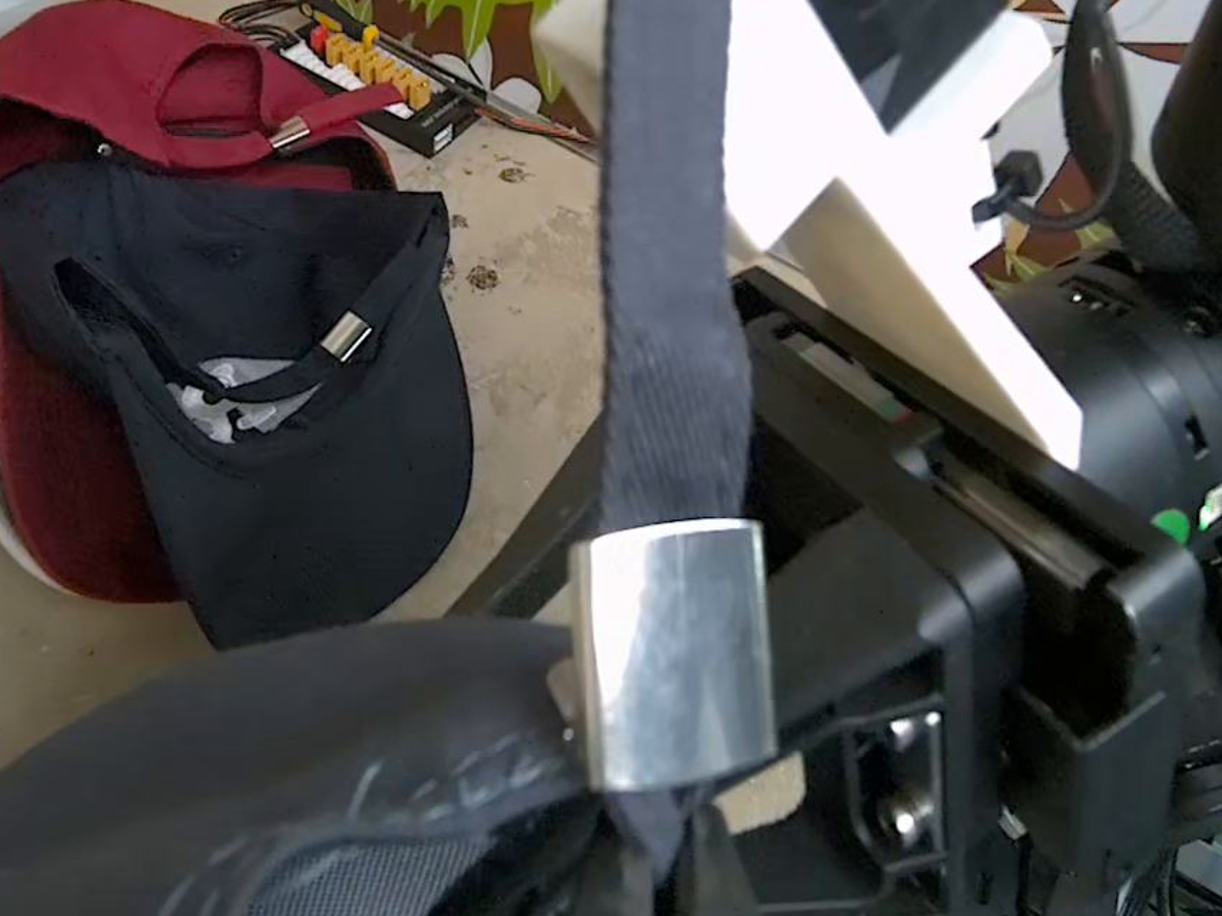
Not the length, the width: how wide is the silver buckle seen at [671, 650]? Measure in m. 0.018 m
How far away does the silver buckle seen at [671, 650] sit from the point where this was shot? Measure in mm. 86 mm
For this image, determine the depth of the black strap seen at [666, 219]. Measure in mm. 88 mm
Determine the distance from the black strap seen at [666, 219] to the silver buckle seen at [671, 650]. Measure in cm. 3.6 cm
